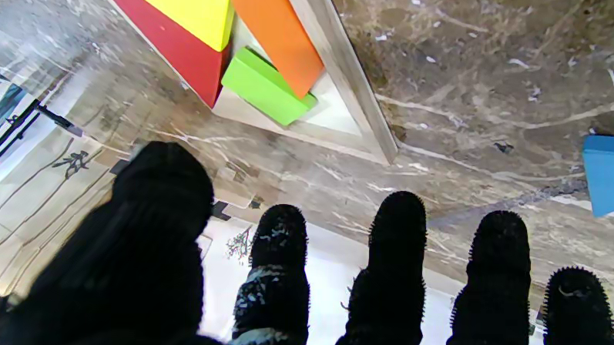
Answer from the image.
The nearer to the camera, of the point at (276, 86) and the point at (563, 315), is the point at (563, 315).
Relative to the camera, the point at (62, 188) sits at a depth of 91.4 centimeters.
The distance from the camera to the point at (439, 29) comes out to 15.1 centimeters.
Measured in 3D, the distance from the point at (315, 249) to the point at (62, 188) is 64.5 centimeters.
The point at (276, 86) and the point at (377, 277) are 14.1 centimeters apart.
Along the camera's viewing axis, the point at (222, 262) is 62.3 centimeters out.
